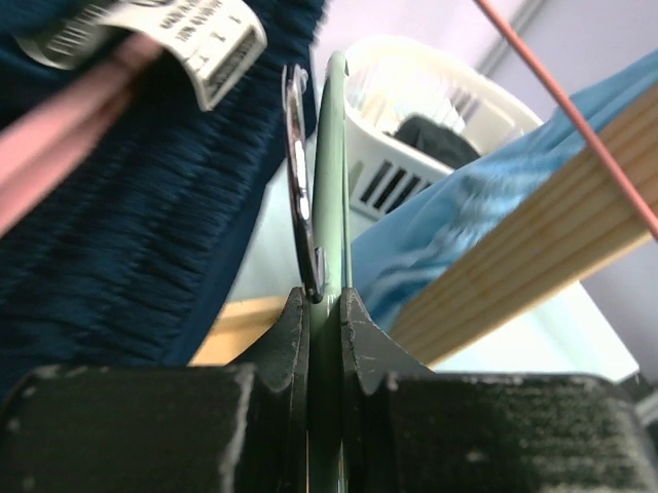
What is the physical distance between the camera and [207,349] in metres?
0.440

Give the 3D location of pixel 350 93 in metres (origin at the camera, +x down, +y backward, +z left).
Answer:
(-0.268, -0.689, -0.030)

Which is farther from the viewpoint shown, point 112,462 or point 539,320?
point 539,320

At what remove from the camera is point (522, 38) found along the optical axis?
879 millimetres

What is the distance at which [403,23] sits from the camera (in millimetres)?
769

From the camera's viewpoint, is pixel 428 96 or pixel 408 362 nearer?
pixel 408 362

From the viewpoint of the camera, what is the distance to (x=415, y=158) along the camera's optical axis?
0.512 meters

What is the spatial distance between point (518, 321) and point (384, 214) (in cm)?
28.5

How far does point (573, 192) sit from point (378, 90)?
23.74 inches

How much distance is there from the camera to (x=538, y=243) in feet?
0.662

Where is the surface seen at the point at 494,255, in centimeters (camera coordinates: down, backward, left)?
(0.3, -22.8, -9.2)

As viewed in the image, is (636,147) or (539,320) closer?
(636,147)

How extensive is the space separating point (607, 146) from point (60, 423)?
0.666ft

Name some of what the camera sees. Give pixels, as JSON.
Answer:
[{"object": "pale green hanger", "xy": [333, 155]}]

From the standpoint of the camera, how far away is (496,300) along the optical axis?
230 mm

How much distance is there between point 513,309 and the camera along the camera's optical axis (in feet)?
0.729

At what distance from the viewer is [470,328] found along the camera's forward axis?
0.819 ft

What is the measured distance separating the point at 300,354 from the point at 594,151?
0.160 metres
